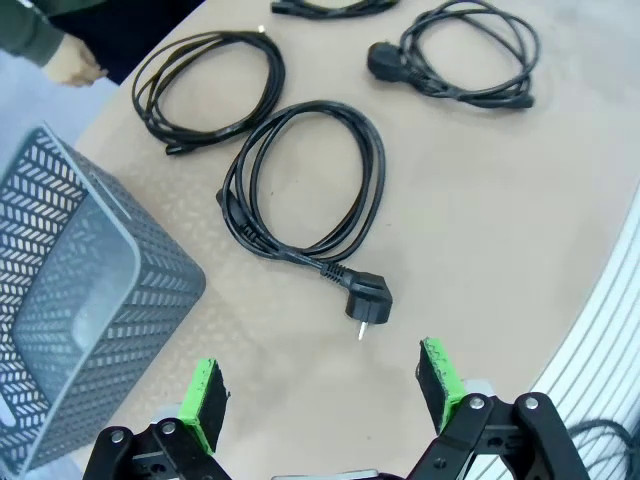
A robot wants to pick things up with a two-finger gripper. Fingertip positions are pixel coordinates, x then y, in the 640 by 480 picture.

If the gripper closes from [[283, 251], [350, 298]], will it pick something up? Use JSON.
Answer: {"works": false, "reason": "too_narrow"}

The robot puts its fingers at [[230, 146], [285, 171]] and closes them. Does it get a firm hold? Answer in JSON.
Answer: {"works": true}

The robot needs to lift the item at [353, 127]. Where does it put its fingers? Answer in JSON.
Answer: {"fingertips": [[291, 225], [292, 281]]}

